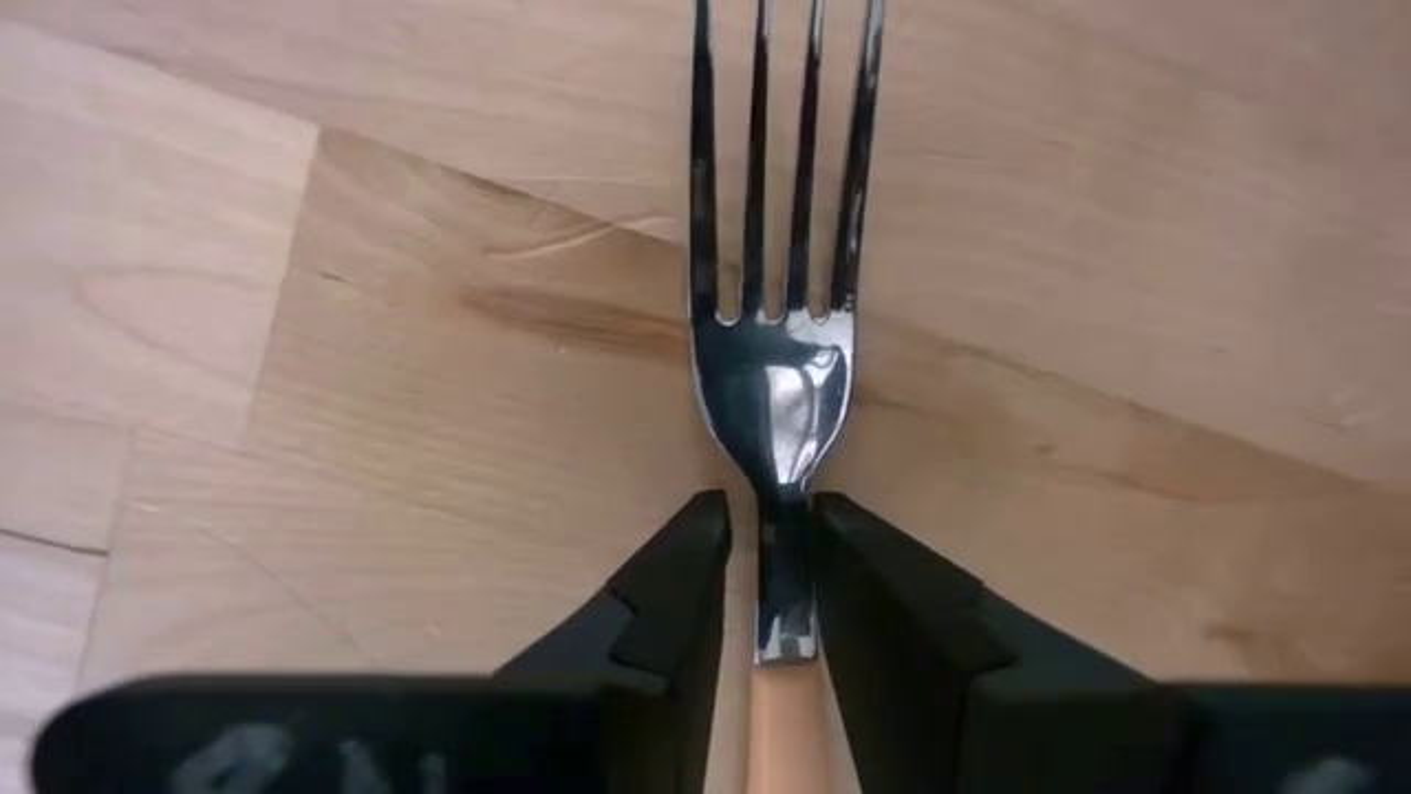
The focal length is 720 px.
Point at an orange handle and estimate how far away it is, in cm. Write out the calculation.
Pixel: (785, 739)
Edge pixels: (748, 727), (827, 727)
Span in pixels = 827 − 748 = 79 px
Physical span ≈ 1.3 cm
Distance from the camera = focal length × physical span ÷ span in pixels = 720 × 1.3 ÷ 79 = 11.8 cm
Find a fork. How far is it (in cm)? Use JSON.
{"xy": [777, 331], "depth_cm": 10.2}
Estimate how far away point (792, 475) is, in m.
0.103
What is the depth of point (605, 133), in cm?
9.9
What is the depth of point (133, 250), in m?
0.097
